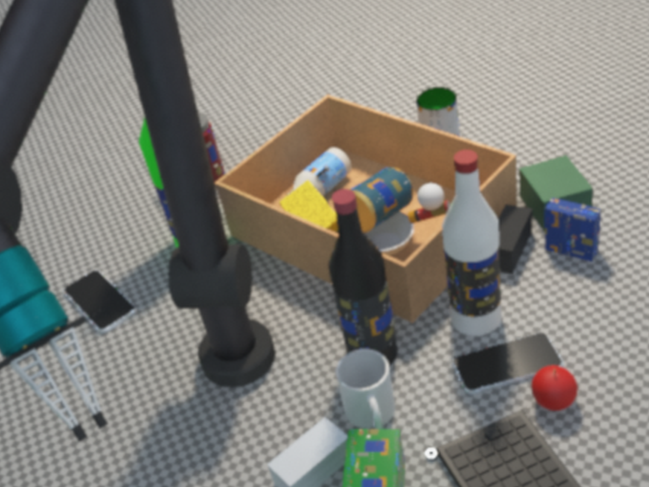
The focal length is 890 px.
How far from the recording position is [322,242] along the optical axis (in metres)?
1.385

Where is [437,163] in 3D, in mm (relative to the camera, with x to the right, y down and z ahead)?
(198, -140, 1553)

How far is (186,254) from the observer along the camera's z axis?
118.5 centimetres

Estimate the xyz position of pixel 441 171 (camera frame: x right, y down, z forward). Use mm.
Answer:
(204, -127, 1560)

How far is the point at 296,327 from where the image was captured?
4.539ft

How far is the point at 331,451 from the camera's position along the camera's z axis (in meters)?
1.148

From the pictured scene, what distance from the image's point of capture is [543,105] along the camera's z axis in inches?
67.76

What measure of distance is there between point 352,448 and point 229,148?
0.842 metres

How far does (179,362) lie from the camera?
53.82 inches

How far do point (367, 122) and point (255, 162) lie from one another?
22.3cm

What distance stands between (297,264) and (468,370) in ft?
1.190

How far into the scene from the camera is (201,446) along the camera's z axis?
4.071ft

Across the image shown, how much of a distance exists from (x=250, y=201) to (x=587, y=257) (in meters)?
0.543

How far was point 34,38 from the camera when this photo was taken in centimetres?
87.8
